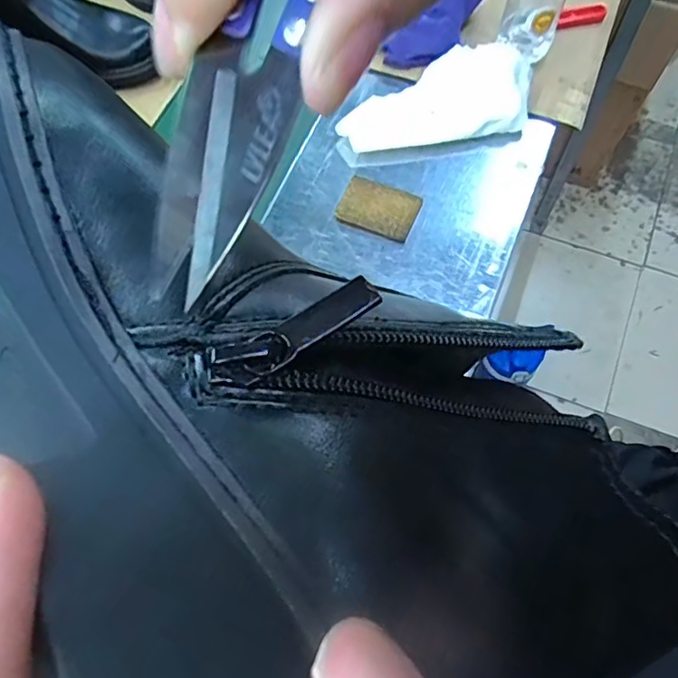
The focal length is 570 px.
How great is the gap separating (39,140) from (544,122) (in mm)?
560

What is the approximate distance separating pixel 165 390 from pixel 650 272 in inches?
57.71

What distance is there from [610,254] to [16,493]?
1498 millimetres

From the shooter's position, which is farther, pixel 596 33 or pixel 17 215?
pixel 596 33

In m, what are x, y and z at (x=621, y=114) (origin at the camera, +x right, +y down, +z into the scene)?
(0.594, -0.469, 1.212)

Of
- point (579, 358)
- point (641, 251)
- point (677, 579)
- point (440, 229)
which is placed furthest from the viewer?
point (641, 251)

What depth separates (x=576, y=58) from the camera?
2.065 feet

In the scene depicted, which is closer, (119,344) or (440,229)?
(119,344)

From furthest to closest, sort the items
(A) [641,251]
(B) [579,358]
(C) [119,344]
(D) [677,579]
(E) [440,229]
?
(A) [641,251] > (B) [579,358] > (E) [440,229] > (D) [677,579] > (C) [119,344]

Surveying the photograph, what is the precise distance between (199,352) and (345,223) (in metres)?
0.44

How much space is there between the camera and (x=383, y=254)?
20.72 inches

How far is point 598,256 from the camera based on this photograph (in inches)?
53.86

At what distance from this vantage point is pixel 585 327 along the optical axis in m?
1.28

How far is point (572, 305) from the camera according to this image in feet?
4.23

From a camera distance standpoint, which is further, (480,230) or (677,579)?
(480,230)

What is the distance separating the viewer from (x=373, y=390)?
118 millimetres

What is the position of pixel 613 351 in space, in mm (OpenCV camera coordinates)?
(611, 29, 1254)

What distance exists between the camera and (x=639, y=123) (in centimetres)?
154.8

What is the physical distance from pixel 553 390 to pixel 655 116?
0.88 meters

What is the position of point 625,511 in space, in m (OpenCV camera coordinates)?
(0.072, 0.043, 0.139)

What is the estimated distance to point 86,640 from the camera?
2.41 inches

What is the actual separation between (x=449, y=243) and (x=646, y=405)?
2.971 feet

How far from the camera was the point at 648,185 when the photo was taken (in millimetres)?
1458
